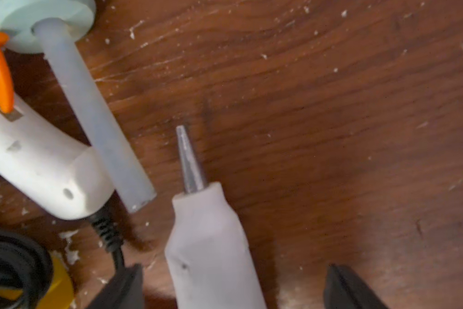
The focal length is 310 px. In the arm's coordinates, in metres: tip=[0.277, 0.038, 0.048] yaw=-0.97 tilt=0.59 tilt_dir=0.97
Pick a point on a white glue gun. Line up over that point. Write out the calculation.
White glue gun: at (210, 243)
Spot straight below the gripper: (249, 262)
Error right in the image: about -0.014 m
Error up in the image: about 0.007 m
Image right, in the arm's axes = (cos(yaw), sin(yaw)) = (cos(-0.97), sin(-0.97)) = (0.565, -0.825)
Image up, in the arm's axes = (-sin(yaw), cos(yaw)) = (0.825, 0.565)
Move = error right * image right + error up * image up = -0.014 * (0.565, -0.825) + 0.007 * (0.825, 0.565) = (-0.002, 0.016) m
Goal = tip + move = (0.277, 0.038) + (-0.002, 0.016) = (0.275, 0.054) m
Distance to move = sqrt((-0.002)^2 + 0.016^2) = 0.016 m
Lined up already (within 0.02 m)? 0.016 < 0.02, so yes
